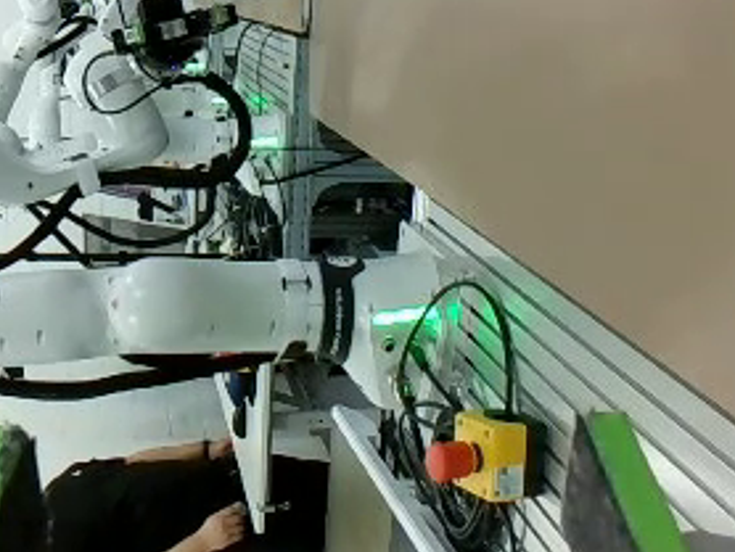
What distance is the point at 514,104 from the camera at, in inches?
24.6in.
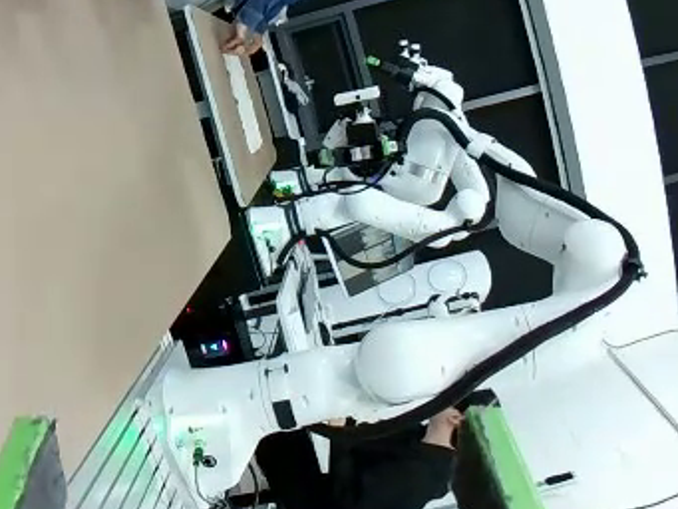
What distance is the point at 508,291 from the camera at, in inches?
200.7in.
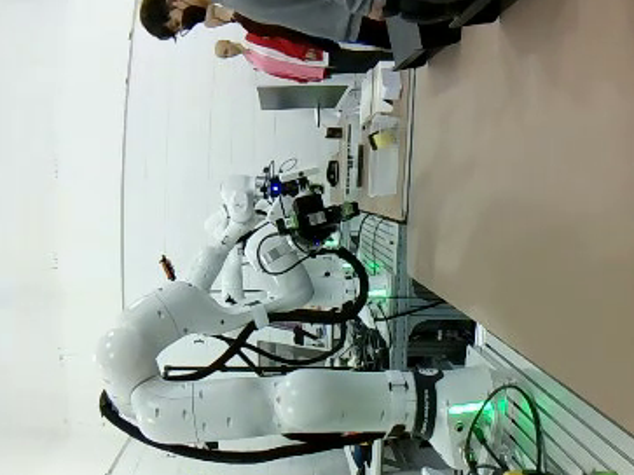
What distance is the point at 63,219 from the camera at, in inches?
172.5in.
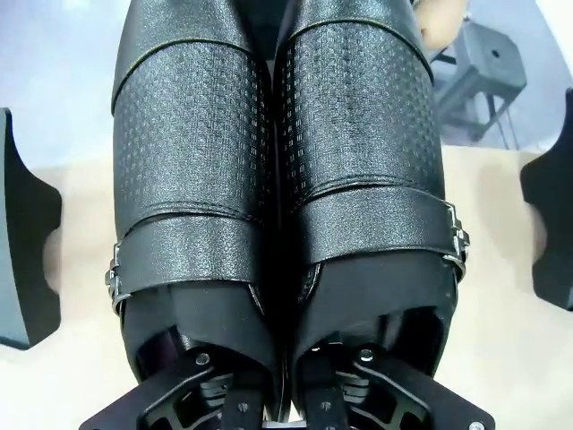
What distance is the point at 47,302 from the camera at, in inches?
11.3in.
